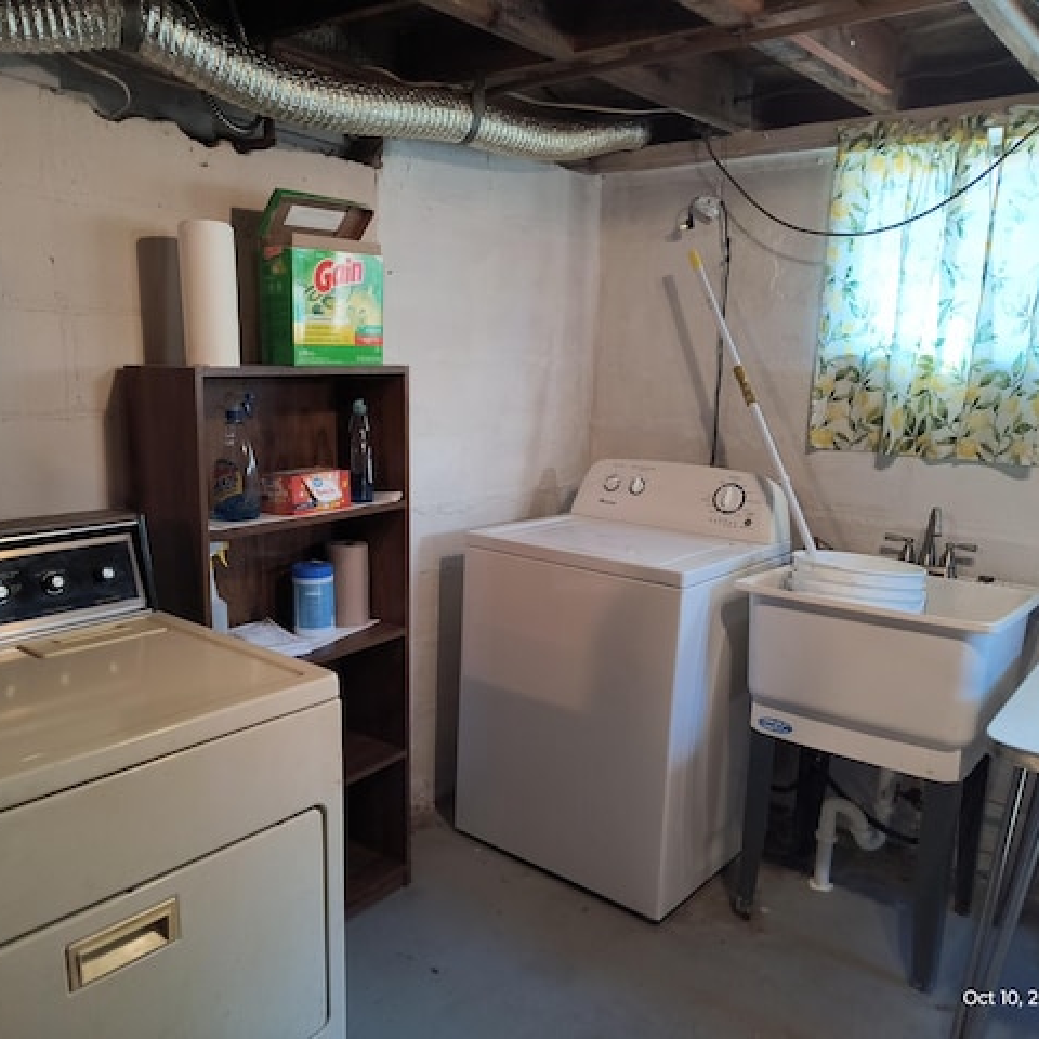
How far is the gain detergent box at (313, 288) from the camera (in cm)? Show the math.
Endpoints: (320, 195), (320, 366)
Physical size ≈ 37.0 cm
Size in pixels = 366 - 195 = 171 px
Focal length ≈ 900 px
Distance from the camera = focal length · physical size / size in pixels = 900 · 37.0 / 171 = 194.7 cm
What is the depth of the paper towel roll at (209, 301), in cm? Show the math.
Endpoints: (205, 218), (213, 367)
Physical size ≈ 29.4 cm
Size in pixels = √((213 - 205)² + (367 - 218)²) = 149 px
Distance from the camera = focal length · physical size / size in pixels = 900 · 29.4 / 149 = 177.6 cm
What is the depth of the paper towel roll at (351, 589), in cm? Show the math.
Endpoints: (347, 541), (356, 628)
Physical size ≈ 21.3 cm
Size in pixels = √((356 - 347)² + (628 - 541)²) = 87 px
Distance from the camera = focal length · physical size / size in pixels = 900 · 21.3 / 87 = 220.3 cm
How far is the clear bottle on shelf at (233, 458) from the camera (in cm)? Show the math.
Endpoints: (244, 395), (244, 520)
Physical size ≈ 27.3 cm
Size in pixels = 520 - 395 = 125 px
Distance from the camera = focal length · physical size / size in pixels = 900 · 27.3 / 125 = 196.6 cm
